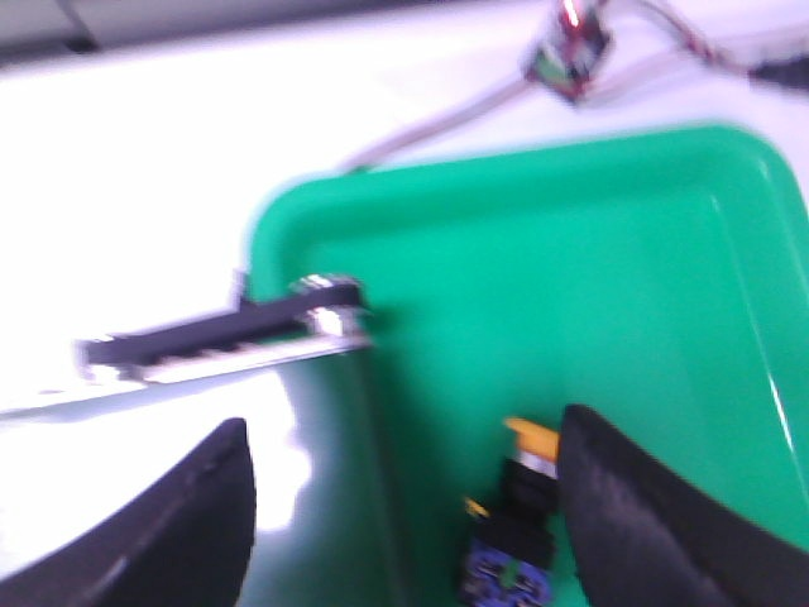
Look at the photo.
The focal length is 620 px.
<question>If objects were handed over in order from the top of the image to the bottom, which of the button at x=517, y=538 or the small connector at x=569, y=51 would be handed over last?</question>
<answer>the button</answer>
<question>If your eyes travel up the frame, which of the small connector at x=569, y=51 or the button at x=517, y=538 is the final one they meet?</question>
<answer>the small connector</answer>
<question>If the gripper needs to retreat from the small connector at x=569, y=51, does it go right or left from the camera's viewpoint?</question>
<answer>left</answer>
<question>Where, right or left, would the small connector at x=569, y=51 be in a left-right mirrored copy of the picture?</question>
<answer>left</answer>
